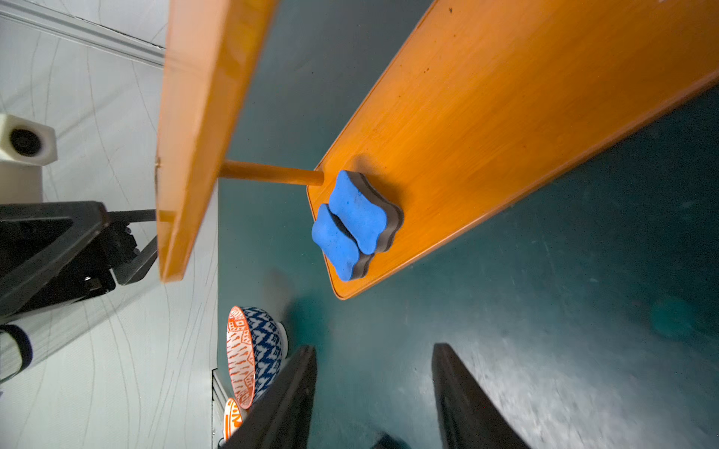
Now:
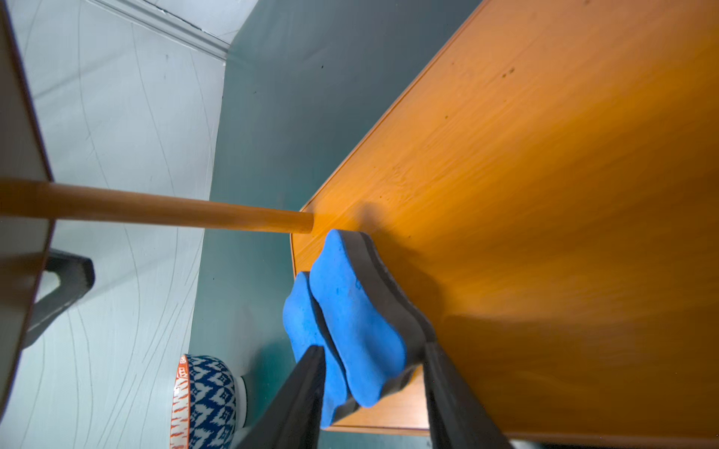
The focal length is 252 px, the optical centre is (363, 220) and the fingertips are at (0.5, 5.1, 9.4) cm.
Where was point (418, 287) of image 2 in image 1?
[391, 194]
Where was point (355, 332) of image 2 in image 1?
[361, 219]
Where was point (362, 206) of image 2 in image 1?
[356, 158]
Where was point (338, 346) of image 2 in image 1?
[351, 231]
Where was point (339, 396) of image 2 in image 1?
[354, 259]
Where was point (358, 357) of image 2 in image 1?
[363, 231]
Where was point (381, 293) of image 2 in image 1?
[372, 197]
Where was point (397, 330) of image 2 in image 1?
[382, 208]
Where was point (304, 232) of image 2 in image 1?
[318, 185]
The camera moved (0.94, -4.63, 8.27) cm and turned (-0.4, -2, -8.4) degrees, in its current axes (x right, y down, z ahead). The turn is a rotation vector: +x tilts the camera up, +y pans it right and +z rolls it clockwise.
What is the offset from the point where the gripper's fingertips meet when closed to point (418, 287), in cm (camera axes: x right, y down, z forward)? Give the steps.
In image 1: (391, 194)
Lens distortion: small
With the camera's turn undone = (391, 194) rotated by (0.4, 2, 8.4) degrees = (404, 197)
Shift in y = 197 - 287 = -90 px
Pixels from centre = 197 - 220 = -23 px
Depth = (focal length * move down - pixels from centre * move ahead) / shift = (252 * (-4.63) - (-23) * 8.27) / (-90) = (-1166.76 - (-190.21)) / (-90) = -976.55 / (-90) = 10.9 cm
Right of the camera ~ 2.4 cm
Down from the camera ~ 2.7 cm
Offset = (right, down, depth) - fingertips = (2.4, 2.7, 10.9) - (0.5, 5.1, 9.4) = (1.9, -2.4, 1.5) cm
Would the fingertips close on that exact spot? no
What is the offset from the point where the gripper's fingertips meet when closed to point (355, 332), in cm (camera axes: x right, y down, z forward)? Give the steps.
In image 1: (361, 219)
Lens distortion: small
With the camera's turn undone = (361, 219) rotated by (0.4, 2, 8.4) degrees = (370, 218)
Shift in y = 218 - 332 = -114 px
Pixels from centre = 218 - 220 = -2 px
Depth = (focal length * move down - pixels from centre * move ahead) / shift = (252 * (-4.63) - (-2) * 8.27) / (-114) = (-1166.76 - (-16.54)) / (-114) = -1150.22 / (-114) = 10.1 cm
Right of the camera ~ -0.3 cm
Down from the camera ~ 4.2 cm
Offset = (right, down, depth) - fingertips = (-0.3, 4.2, 10.1) - (0.5, 5.1, 9.4) = (-0.8, -0.9, 0.7) cm
Would the fingertips close on that exact spot? maybe
